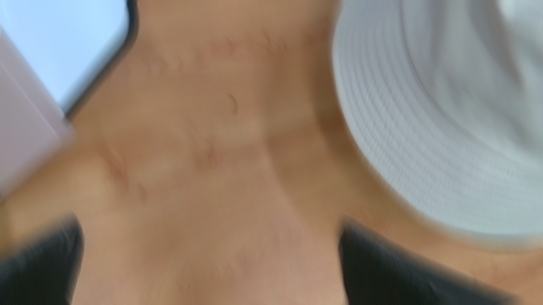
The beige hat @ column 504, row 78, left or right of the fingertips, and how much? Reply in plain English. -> 6.7 inches right or so.
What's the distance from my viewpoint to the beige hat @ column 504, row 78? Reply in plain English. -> 9.9 inches, roughly.
